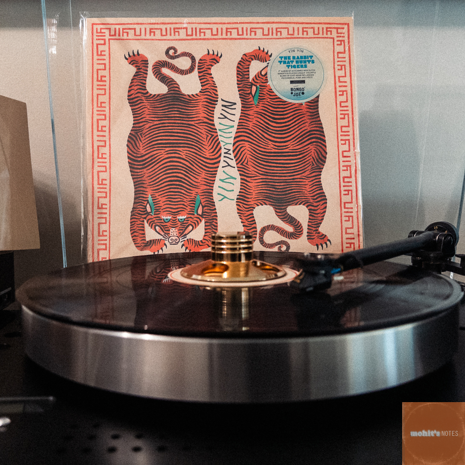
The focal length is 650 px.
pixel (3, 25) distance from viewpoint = 0.820 meters
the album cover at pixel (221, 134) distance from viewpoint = 0.757 meters
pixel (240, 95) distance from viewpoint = 0.758 meters
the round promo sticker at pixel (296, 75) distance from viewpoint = 0.760 meters
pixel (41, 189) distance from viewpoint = 0.832 meters
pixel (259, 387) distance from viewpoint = 0.444 meters
